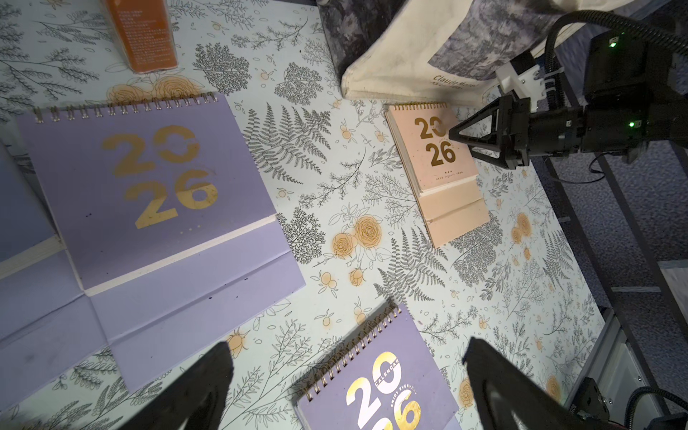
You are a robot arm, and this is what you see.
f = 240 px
> Depth reading at the spot at pixel (x=479, y=375)?
A: 8.3cm B: 16.8cm
A
> For this image, is the camera closer to the spot at pixel (x=507, y=181) or not, when compared with the lavender calendar located at (x=93, y=178)?
A: No B: Yes
A
> I'd like to know the distance between the spot at pixel (x=538, y=28) and the lavender calendar located at (x=93, y=178).
A: 51.1cm B: 105.7cm
A
> Depth reading at the spot at pixel (x=402, y=362)?
A: 27.9cm B: 129.2cm C: 60.1cm
A
> How distant is the spot at pixel (x=143, y=314) from the spot at pixel (x=334, y=132)?
A: 44.4cm B: 26.8cm C: 73.6cm
B
> Can you tell how far the spot at pixel (x=334, y=132) is from the camera?
A: 50.6cm B: 32.9cm C: 21.4cm D: 77.8cm
B
> Please determine how far apart the spot at pixel (x=507, y=181) and the spot at pixel (x=297, y=322) are.
A: 23.3cm B: 11.2cm C: 99.8cm D: 48.2cm
D
> Estimate how far from the lens the spot at pixel (x=143, y=314) is.
A: 9.2cm B: 19.3cm C: 4.4cm
B
